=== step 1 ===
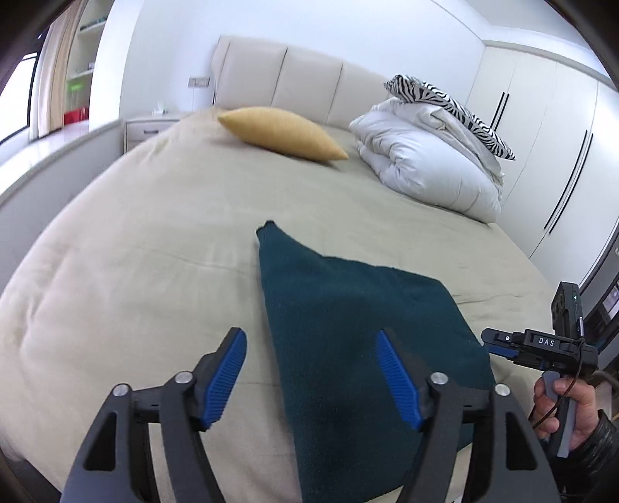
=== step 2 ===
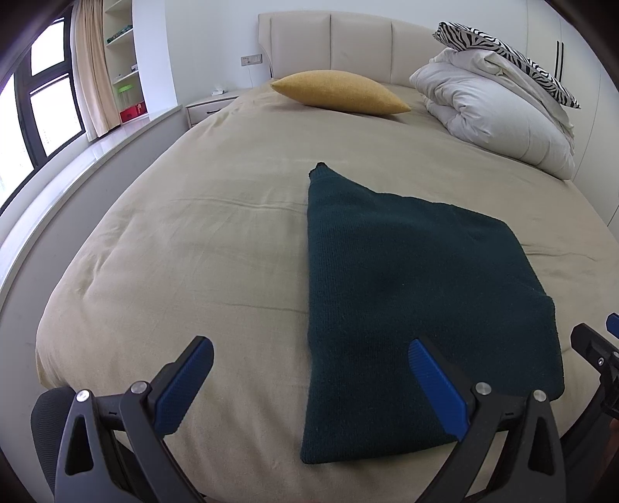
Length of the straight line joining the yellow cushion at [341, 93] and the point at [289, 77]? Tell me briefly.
~157 millimeters

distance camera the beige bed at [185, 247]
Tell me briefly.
233 millimeters or so.

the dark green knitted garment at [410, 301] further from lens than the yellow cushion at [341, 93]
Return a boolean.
false

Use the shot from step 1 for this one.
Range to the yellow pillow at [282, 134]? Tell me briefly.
Roughly 601 millimeters from the viewpoint.

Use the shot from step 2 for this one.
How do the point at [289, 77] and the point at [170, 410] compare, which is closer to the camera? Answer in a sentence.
The point at [170, 410] sits closer.

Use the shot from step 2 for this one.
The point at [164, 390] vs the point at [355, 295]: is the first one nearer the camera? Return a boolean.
true

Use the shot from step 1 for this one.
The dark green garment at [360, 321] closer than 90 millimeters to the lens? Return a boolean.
false

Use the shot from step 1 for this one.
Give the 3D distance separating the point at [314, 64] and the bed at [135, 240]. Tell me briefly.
Approximately 1762 millimeters.

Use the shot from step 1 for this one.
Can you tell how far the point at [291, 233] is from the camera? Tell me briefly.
350 millimeters.

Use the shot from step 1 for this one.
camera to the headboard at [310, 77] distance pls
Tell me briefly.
Roughly 1310 millimeters.

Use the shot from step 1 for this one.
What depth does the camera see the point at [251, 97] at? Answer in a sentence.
The depth is 1355 millimeters.

